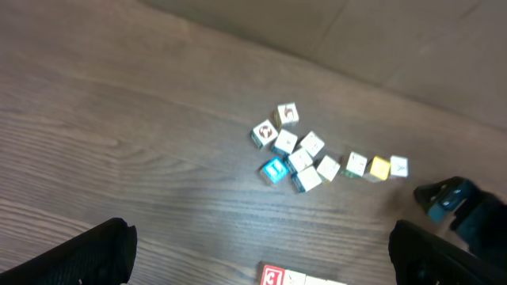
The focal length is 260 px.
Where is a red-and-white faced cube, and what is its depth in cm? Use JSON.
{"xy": [286, 113], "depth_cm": 41.7}
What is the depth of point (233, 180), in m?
0.403
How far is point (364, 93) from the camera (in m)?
0.493
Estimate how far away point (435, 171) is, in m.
0.471
